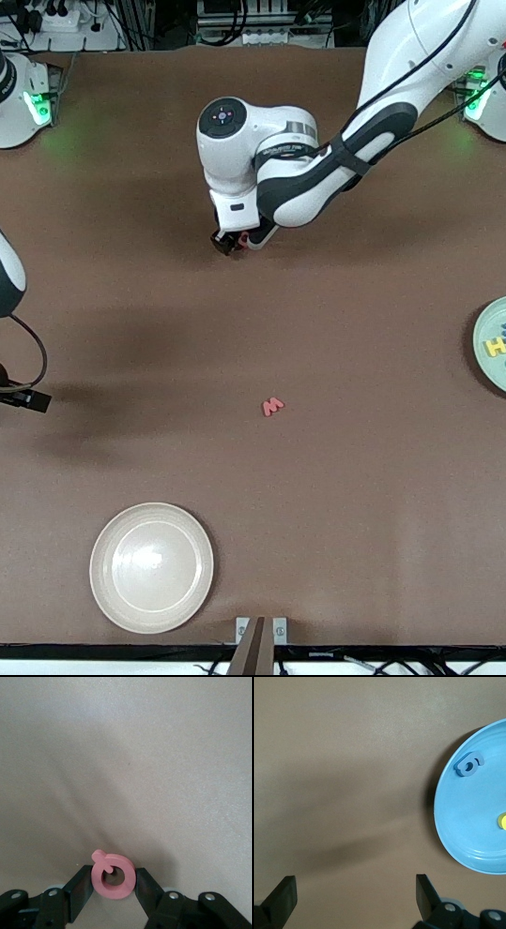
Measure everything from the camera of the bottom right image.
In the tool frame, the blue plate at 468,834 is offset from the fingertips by 14.5 centimetres right, 0.5 centimetres up and 10.8 centimetres forward.
